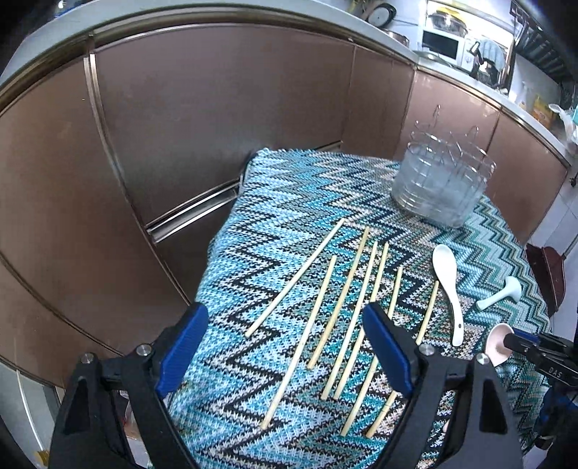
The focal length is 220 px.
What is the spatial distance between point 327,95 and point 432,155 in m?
0.329

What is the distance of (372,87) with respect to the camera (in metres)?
0.545

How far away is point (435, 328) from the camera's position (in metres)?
0.190

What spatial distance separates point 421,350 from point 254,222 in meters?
0.246

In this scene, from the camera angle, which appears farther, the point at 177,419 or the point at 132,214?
the point at 132,214

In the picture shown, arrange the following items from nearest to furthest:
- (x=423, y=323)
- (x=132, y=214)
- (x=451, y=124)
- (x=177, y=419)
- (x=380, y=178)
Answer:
1. (x=177, y=419)
2. (x=423, y=323)
3. (x=132, y=214)
4. (x=380, y=178)
5. (x=451, y=124)

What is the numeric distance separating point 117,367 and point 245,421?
130 millimetres

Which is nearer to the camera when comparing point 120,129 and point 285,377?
point 285,377

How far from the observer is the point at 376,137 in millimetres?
765

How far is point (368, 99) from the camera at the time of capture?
0.570m

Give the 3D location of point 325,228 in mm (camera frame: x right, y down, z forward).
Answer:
(52, -20, 285)

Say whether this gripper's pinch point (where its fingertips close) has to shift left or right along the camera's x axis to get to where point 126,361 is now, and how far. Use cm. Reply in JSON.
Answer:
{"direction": "left", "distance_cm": 6.3}

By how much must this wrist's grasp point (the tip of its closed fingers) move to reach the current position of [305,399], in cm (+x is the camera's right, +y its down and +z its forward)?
(1.7, 9.6, 2.1)

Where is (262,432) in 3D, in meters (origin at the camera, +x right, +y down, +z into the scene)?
(-0.019, 0.154, 0.130)

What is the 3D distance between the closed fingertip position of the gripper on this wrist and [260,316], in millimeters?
81

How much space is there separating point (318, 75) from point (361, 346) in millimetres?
506

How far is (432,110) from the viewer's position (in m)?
0.738

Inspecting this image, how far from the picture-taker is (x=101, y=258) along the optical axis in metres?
0.278

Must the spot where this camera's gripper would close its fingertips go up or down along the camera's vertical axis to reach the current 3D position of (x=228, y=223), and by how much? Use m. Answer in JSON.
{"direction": "up", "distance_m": 0.061}

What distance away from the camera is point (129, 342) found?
1.366 ft

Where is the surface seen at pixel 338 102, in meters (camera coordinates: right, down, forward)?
(0.140, -0.371, 0.490)

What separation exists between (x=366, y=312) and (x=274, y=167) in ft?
1.072

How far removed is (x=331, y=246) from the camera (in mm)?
264

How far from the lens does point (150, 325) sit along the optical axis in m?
0.452

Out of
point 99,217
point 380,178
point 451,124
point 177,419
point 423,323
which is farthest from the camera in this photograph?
point 451,124

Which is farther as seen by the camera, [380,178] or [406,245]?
[380,178]

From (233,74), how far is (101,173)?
247 millimetres
